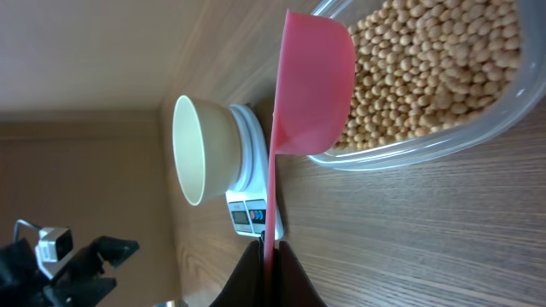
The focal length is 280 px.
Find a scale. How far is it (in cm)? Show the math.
Location: (247, 192)
Edge pixels: (245, 105), (247, 235)
Span in pixels = √((247 − 245)² + (235 − 105)²) = 130 px
Real span ≈ 21.7 cm
Depth = focal length × real span ÷ span in pixels = 280 × 21.7 ÷ 130 = 46.7 cm
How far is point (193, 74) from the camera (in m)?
0.694
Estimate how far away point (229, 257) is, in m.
0.594
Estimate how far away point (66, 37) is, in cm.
62.1
